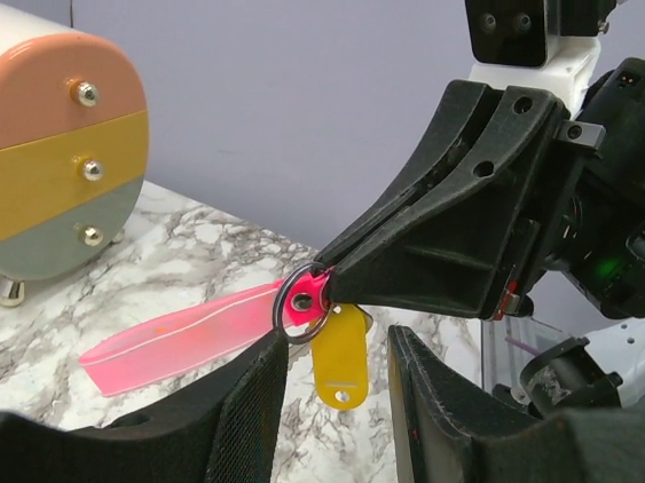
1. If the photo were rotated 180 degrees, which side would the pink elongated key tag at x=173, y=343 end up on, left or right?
Right
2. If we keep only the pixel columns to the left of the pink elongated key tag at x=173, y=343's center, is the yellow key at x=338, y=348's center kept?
No
